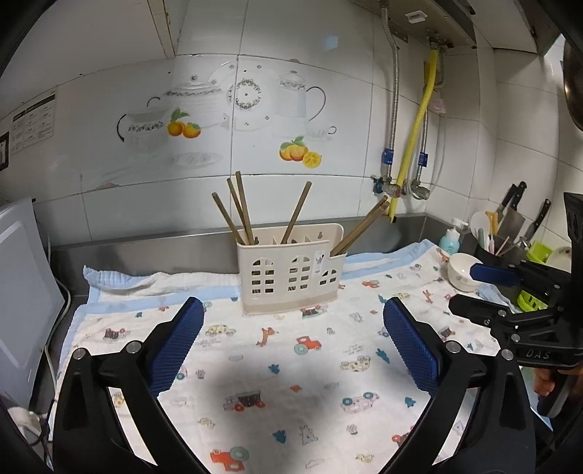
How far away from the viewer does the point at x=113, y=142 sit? 29.2 centimeters
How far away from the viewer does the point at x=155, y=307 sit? 35.7 centimeters
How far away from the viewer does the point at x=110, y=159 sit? 30.3 centimeters
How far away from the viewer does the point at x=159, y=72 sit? 27.4 centimeters
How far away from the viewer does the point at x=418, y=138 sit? 53.4 centimeters
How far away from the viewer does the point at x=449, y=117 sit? 53.3 centimeters
